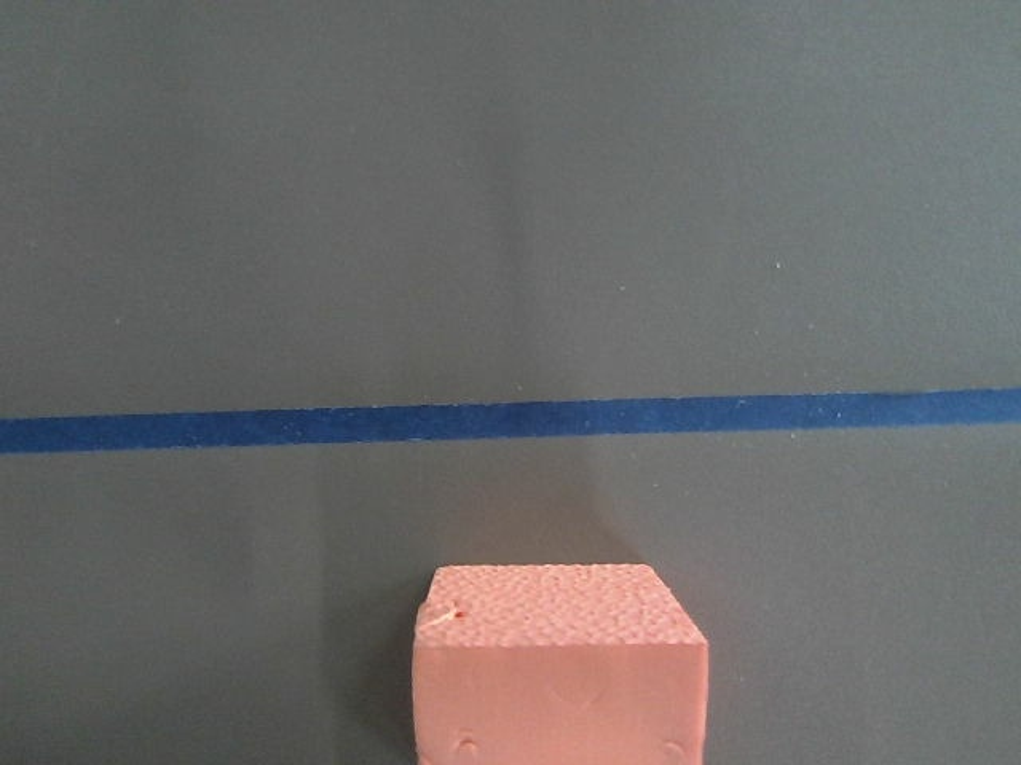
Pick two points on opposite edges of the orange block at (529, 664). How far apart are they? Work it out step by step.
Physical size ≈ 6.0 cm
Edge pixels: (413, 664), (707, 664)
Size in pixels = 707 − 413 = 294 px
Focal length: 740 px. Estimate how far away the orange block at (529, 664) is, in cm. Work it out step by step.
Depth = focal length × physical size / size in pixels = 740 × 6.0 / 294 = 15.1 cm
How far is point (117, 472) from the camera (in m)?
0.204
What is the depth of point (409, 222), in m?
0.205
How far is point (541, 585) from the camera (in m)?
0.189
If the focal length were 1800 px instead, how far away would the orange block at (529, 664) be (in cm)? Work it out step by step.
Depth = focal length × physical size / size in pixels = 1800 × 6.0 / 294 = 36.7 cm
